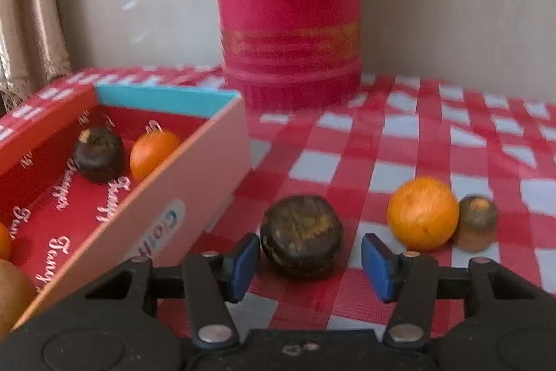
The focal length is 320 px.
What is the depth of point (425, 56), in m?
0.366
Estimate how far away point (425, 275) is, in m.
0.081
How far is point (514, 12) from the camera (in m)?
0.297
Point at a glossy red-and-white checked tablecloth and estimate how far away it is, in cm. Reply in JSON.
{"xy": [516, 182], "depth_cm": 19.8}
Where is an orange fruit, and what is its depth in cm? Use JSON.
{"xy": [153, 153], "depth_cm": 18.9}
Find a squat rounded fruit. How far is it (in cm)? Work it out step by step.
Position in the image: (302, 237)
Opposite edges: (301, 194), (301, 279)
Size in the image = 279 - 194 = 85 px
True size ~ 4.2 cm
Depth = focal length * true size / size in the image = 320 * 4.2 / 85 = 15.8 cm
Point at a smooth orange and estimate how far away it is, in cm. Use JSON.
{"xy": [423, 213], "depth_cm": 14.6}
